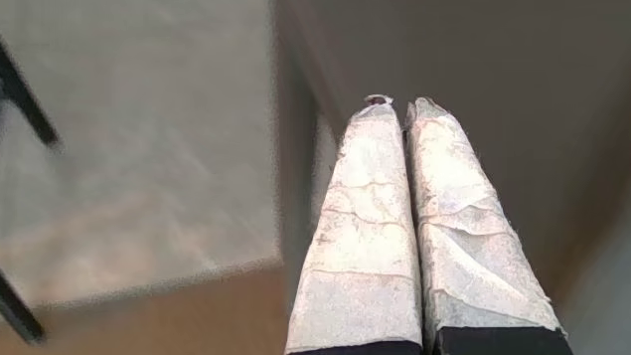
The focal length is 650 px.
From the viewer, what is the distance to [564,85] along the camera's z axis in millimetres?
386

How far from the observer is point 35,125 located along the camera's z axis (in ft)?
3.55

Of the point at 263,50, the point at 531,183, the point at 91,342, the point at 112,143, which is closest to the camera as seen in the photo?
the point at 531,183

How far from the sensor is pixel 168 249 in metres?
0.99

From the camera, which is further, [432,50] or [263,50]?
[263,50]

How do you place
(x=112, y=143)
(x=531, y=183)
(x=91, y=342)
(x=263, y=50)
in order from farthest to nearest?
1. (x=263, y=50)
2. (x=112, y=143)
3. (x=91, y=342)
4. (x=531, y=183)

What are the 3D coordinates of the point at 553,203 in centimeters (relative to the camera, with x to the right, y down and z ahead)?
(12.4, 1.3, 32.7)

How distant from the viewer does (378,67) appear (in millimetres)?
395

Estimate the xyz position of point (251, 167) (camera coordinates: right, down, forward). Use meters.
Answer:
(-0.104, -0.018, 1.104)

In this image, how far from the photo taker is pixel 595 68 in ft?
1.30

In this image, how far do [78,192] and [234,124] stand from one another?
0.29 meters

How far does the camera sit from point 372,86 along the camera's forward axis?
38.5cm

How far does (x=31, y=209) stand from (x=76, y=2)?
1.840 ft

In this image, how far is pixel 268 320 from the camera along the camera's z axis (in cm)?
92.1

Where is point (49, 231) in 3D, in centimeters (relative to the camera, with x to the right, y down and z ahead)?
(-40.6, 8.1, 101.2)

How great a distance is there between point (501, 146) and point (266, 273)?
660 millimetres

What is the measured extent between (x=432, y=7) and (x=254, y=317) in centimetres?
60.2

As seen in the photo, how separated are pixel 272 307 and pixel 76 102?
561 mm

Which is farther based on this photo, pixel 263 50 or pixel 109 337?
pixel 263 50

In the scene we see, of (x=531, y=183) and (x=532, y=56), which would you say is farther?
(x=532, y=56)

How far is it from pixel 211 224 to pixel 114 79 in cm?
40.5

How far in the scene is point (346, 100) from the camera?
376 mm

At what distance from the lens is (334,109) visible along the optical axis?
38.2 centimetres
